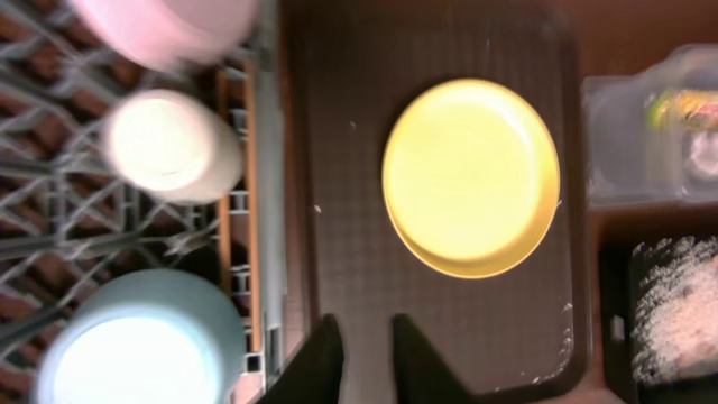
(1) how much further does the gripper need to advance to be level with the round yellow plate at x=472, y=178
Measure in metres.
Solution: 0.263 m
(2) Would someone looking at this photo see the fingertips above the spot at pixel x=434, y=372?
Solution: yes
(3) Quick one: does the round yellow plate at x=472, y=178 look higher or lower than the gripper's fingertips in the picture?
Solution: higher
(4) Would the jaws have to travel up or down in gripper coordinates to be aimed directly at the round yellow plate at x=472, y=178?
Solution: down
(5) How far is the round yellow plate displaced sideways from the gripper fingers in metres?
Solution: 0.110 m right
